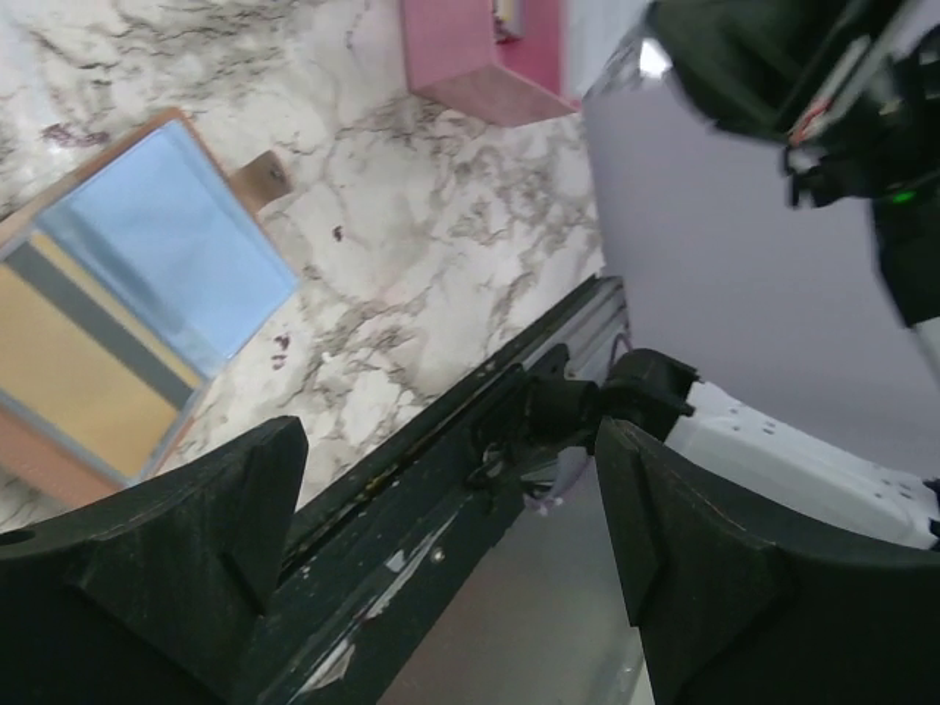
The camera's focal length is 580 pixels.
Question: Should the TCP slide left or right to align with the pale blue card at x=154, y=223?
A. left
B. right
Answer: A

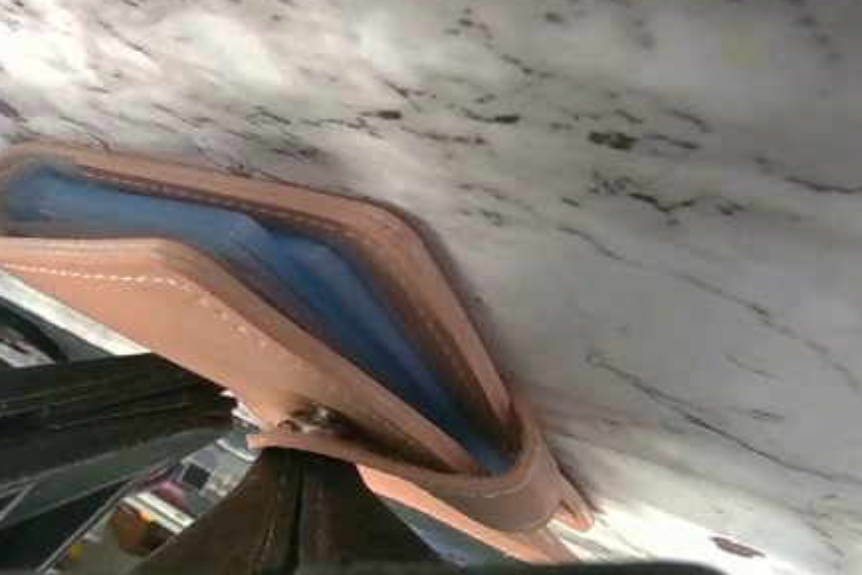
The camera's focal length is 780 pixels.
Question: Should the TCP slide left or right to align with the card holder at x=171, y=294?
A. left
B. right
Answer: A

